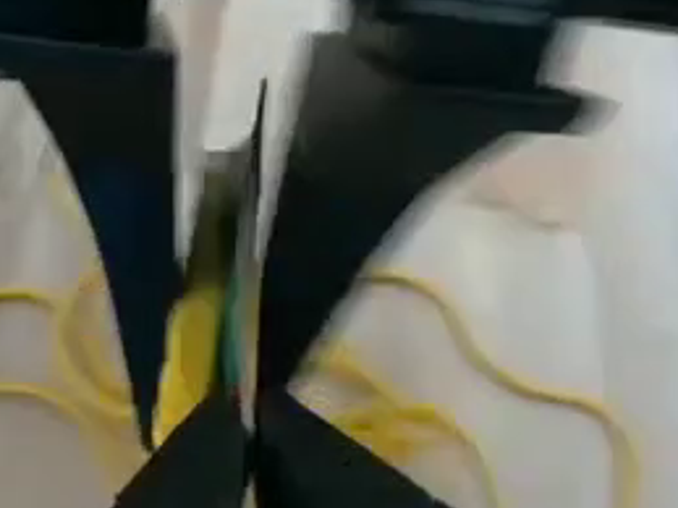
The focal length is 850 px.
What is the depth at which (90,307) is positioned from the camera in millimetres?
228

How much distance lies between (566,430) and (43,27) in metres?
0.203

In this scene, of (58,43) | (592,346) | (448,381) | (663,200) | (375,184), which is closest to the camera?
(58,43)

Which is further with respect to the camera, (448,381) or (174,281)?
(448,381)

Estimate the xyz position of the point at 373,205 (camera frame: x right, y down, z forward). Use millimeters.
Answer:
(4, -7, 128)

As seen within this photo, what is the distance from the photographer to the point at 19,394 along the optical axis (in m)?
0.210

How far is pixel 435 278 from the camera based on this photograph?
0.270m

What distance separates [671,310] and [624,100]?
8.4 centimetres

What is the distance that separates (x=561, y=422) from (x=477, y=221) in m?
0.068

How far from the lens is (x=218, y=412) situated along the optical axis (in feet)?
0.319

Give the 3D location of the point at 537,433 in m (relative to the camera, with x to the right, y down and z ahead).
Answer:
(0.055, 0.051, 0.255)

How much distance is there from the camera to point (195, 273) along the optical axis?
13.0 centimetres

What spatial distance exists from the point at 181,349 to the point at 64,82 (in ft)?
0.139

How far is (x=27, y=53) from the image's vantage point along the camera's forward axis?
99mm

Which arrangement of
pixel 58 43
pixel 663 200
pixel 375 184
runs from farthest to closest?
1. pixel 663 200
2. pixel 375 184
3. pixel 58 43

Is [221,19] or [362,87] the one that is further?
[221,19]

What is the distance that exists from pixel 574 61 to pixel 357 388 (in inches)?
6.48

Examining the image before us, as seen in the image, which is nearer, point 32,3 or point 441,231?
point 32,3

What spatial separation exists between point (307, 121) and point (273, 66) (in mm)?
171

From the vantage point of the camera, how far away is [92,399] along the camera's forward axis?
0.708 ft

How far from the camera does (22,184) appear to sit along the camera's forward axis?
239 millimetres

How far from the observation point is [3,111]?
0.248m

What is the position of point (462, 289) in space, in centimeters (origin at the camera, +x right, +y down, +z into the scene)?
(3.6, 1.1, 27.1)
